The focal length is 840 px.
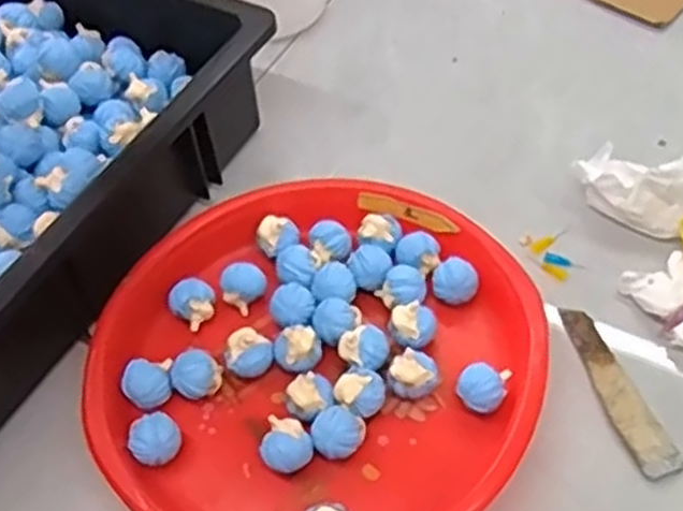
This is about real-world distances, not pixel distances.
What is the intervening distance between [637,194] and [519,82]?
0.511 feet

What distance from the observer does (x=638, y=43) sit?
653 millimetres

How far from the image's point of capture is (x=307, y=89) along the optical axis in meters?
0.666

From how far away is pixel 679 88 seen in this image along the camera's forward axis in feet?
2.027

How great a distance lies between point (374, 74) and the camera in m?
0.658

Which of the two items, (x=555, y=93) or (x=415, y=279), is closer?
(x=415, y=279)

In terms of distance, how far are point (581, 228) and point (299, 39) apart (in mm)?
287

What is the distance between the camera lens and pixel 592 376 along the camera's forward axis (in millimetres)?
475

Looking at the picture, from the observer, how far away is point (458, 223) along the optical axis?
52.7 centimetres

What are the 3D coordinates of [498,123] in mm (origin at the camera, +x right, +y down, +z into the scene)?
(115, -96, 615)

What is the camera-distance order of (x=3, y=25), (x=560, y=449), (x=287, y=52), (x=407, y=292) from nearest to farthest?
(x=560, y=449) < (x=407, y=292) < (x=3, y=25) < (x=287, y=52)

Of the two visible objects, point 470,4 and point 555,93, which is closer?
point 555,93

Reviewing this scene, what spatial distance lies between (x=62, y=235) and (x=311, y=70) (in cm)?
28.5

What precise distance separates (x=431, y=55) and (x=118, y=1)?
0.784ft

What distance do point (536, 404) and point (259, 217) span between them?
8.61 inches

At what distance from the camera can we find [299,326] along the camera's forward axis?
1.602ft

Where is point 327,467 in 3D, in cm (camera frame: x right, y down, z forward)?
(-0.8, 11.6, 45.3)

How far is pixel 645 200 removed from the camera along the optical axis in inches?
20.91

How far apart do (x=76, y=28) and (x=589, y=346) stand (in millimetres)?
429

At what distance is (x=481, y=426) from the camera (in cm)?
46.5

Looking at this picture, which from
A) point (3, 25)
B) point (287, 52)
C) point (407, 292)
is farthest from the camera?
point (287, 52)

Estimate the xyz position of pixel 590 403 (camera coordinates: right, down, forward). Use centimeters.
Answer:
(14.0, 8.3, 46.3)

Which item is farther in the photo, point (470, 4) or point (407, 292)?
point (470, 4)
